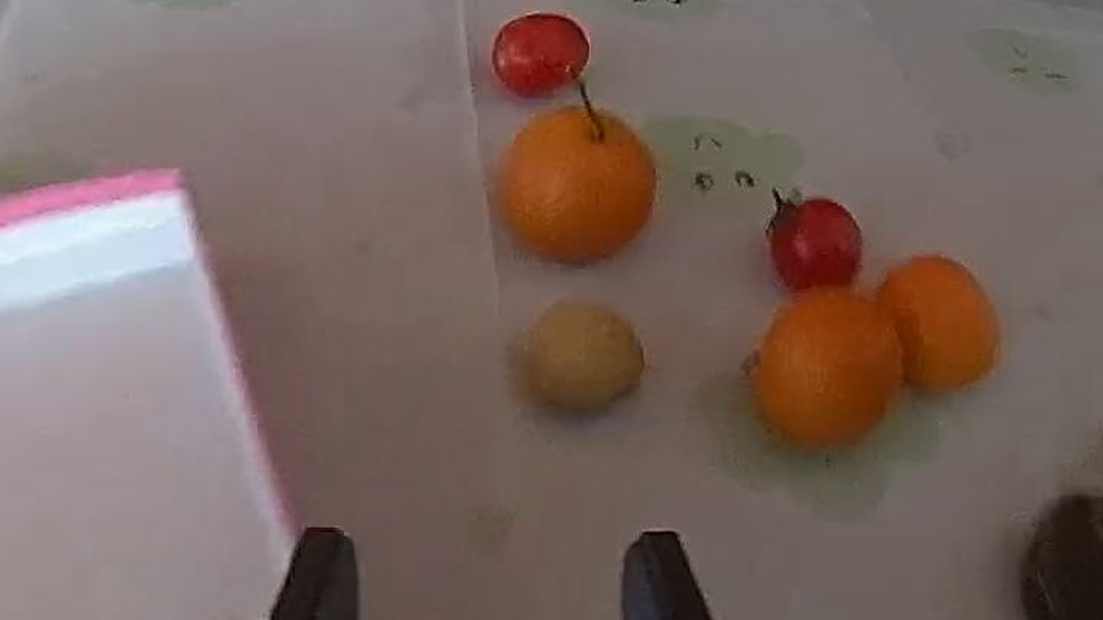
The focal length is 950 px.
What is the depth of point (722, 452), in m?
0.23
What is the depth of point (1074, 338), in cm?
26.6
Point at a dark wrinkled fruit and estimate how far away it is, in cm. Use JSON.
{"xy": [1088, 563], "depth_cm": 19.3}
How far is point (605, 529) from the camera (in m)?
0.21
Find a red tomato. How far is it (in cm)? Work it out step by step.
Position in the image: (539, 54)
Edges: (493, 69), (586, 38)
Apparent size = √((586 − 493)² + (69 − 38)²) = 98 px
Actual size ≈ 3.1 cm
Depth = focal length × actual size ÷ apparent size = 950 × 3.1 ÷ 98 = 30.1 cm
